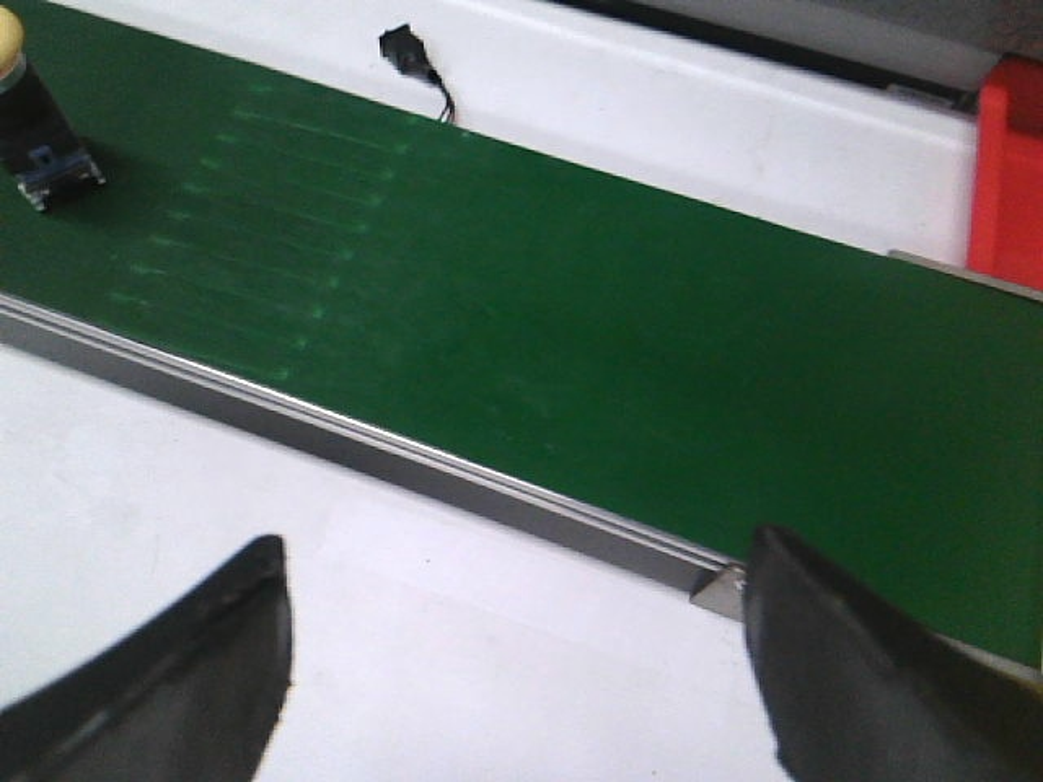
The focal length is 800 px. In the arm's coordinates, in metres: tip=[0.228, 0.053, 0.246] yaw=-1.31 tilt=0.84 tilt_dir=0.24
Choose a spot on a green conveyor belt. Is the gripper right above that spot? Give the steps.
Green conveyor belt: at (693, 367)
Where the gripper would land: (526, 724)
Gap right in the picture ≈ 0.069 m
Gap up in the picture ≈ 0.122 m
Picture right, in the arm's axes = (cos(yaw), sin(yaw)) = (cos(-1.31), sin(-1.31)) = (0.258, -0.966)
Picture up, in the arm's axes = (-sin(yaw), cos(yaw)) = (0.966, 0.258)
Move = gap right × picture right + gap up × picture up = 0.069 × (0.258, -0.966) + 0.122 × (0.966, 0.258) = (0.136, -0.035) m
New position = tip + move = (0.228, 0.053) + (0.136, -0.035) = (0.364, 0.018) m
Length of the move = √(0.136² + (-0.035)²) = 0.140 m
Lined up (within 0.02 m)? 0.140 ≥ 0.02, so no
